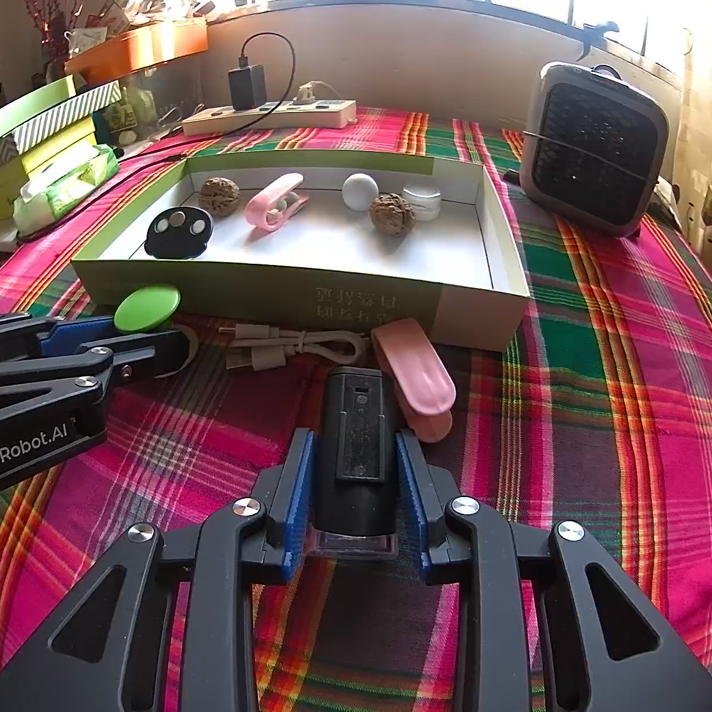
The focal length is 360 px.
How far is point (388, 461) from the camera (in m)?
0.105
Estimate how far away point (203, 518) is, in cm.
11.1
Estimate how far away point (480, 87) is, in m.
0.431
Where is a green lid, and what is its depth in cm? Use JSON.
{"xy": [148, 308], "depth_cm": 13.4}
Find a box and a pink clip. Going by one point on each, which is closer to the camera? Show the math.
Box: at (262, 293), depth ≈ 15.3 cm
Pink clip: at (414, 373), depth ≈ 12.3 cm
Comparison: 12.3 < 15.3
Answer: pink clip
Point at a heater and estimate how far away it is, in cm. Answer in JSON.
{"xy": [592, 149], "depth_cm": 18.9}
